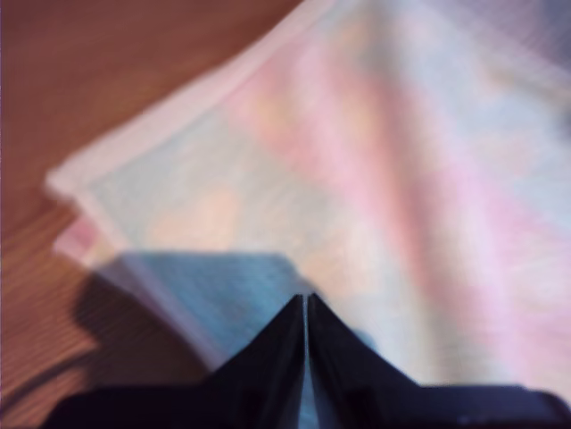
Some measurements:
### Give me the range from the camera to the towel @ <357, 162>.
Roughly 19.9 cm

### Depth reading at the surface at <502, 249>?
Roughly 18.3 cm

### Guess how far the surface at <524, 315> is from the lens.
Roughly 16.9 cm

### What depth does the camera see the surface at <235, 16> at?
Roughly 24.0 cm

